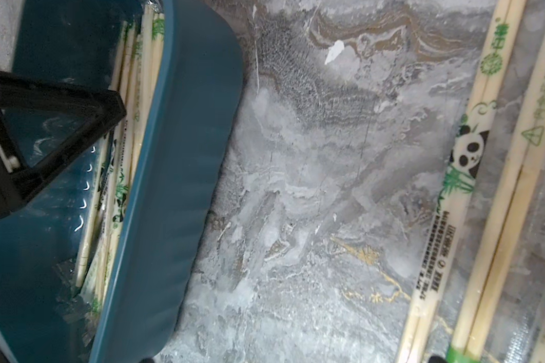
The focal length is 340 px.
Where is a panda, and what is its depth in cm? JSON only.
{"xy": [469, 144], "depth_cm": 13.7}
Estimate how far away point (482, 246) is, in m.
0.136
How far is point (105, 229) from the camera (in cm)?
24.7
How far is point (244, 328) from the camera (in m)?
0.204
